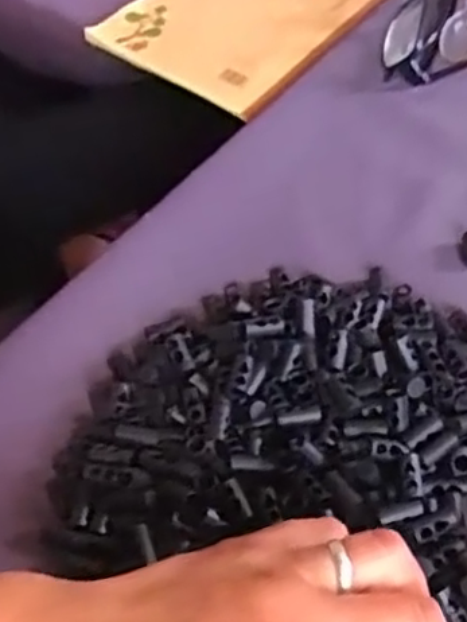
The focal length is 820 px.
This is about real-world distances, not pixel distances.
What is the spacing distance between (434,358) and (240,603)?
161mm

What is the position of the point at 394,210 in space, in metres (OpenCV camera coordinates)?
(0.084, -0.052, 0.427)

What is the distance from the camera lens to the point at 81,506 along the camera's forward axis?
1.115 ft

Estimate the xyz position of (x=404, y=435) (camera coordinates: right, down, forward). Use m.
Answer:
(0.070, 0.051, 0.330)

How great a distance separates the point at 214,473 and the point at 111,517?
0.047 metres

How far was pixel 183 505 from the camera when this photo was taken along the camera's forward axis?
326 millimetres

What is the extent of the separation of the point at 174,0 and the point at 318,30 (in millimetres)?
109

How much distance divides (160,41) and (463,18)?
0.199 metres

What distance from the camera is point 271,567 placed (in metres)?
0.247

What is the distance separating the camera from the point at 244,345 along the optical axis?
36.4cm

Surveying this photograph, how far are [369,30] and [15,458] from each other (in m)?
0.344

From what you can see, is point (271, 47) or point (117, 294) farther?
point (271, 47)

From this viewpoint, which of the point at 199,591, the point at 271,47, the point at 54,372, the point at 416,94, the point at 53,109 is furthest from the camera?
the point at 53,109

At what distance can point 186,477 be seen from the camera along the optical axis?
12.94 inches

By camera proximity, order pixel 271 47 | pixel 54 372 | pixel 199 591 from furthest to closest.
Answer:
pixel 271 47 → pixel 54 372 → pixel 199 591

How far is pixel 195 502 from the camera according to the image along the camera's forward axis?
326mm

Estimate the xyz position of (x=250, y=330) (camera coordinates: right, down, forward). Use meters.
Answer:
(0.008, 0.009, 0.363)

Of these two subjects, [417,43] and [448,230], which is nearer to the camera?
[448,230]

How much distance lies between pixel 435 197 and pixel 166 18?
0.259m

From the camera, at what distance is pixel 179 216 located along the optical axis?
447 mm

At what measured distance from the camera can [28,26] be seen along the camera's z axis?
2.276 ft

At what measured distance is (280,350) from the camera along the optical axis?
0.361m

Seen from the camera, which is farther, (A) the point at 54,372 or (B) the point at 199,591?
(A) the point at 54,372
